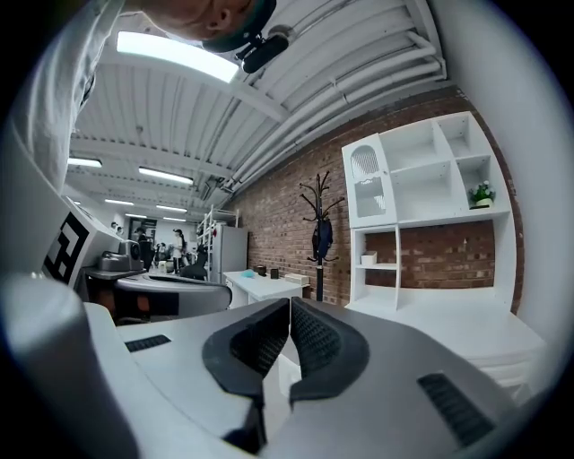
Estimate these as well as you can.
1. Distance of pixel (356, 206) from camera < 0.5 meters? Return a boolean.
False
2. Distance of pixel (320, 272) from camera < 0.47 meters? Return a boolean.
False
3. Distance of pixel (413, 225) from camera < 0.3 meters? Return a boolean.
False
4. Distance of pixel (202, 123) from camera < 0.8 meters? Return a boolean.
False
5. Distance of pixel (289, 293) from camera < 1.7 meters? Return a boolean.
True
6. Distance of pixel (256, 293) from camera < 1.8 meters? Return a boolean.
True
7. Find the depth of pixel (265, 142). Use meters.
1.727
